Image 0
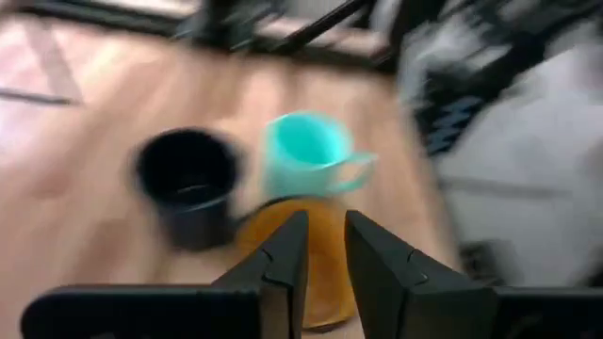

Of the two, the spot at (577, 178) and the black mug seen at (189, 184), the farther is the spot at (577, 178).
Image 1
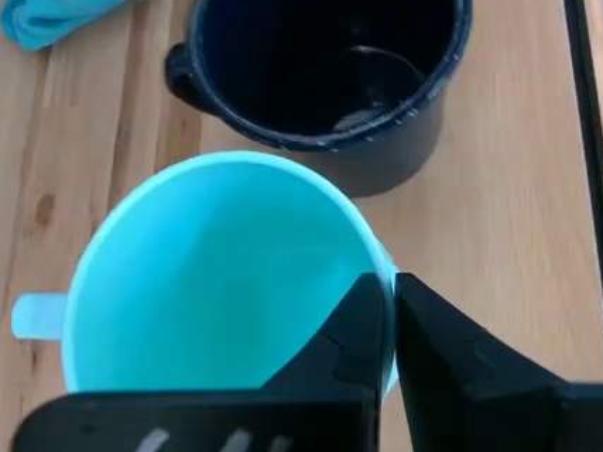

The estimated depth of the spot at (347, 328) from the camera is 76 mm.
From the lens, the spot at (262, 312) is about 158 mm away.
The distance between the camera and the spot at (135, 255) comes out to 123 mm.
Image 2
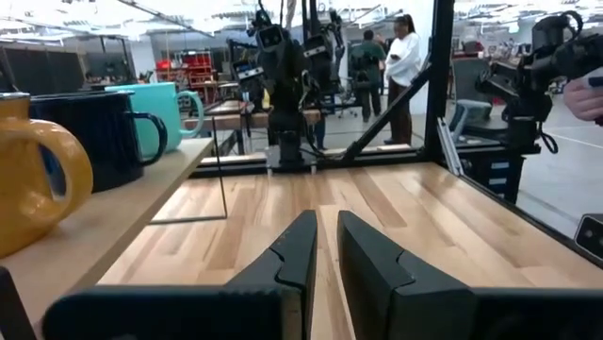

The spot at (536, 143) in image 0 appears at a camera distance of 2086 mm.
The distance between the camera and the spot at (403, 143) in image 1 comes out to 172 mm.
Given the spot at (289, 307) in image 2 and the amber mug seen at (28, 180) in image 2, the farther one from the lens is the amber mug seen at (28, 180) in image 2.
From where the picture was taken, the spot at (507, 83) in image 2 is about 852 mm away.
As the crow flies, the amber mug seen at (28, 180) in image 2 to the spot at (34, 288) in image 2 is 77 mm.
